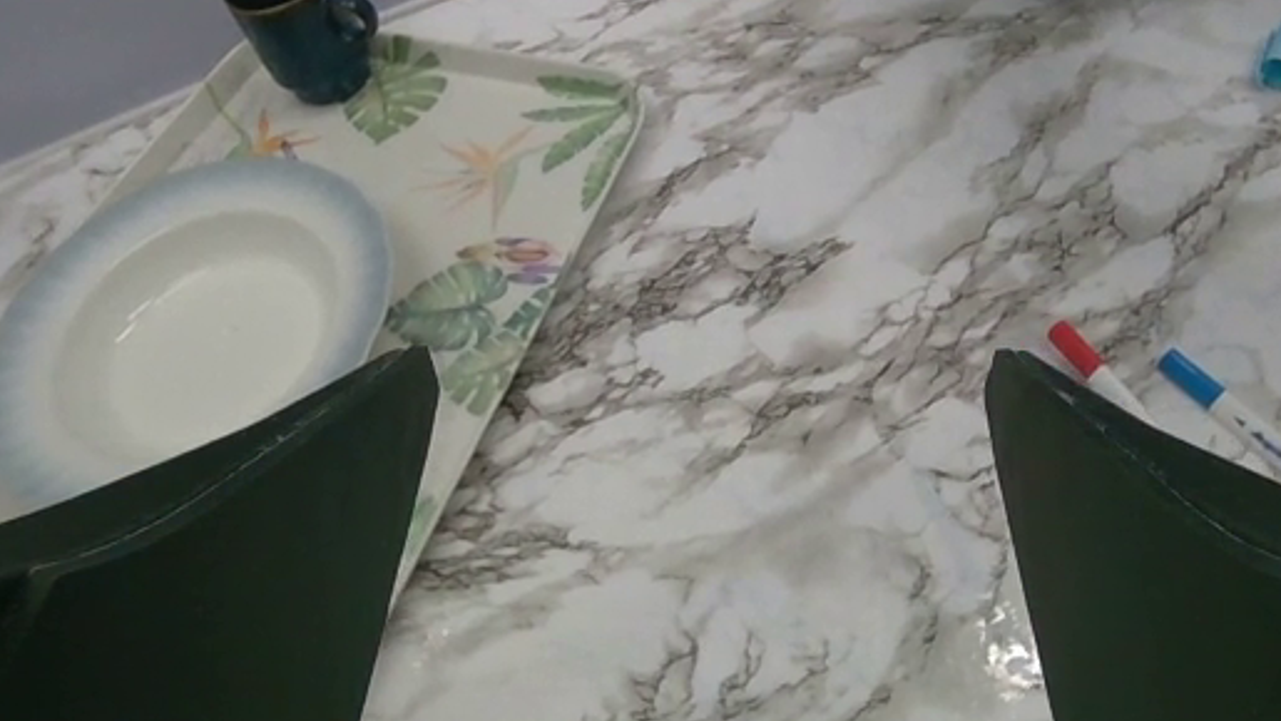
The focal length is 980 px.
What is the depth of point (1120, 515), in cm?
9.6
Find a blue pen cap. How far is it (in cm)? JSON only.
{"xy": [1185, 376], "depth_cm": 44.9}
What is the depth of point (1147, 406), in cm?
44.9
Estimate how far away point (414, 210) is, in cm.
56.5
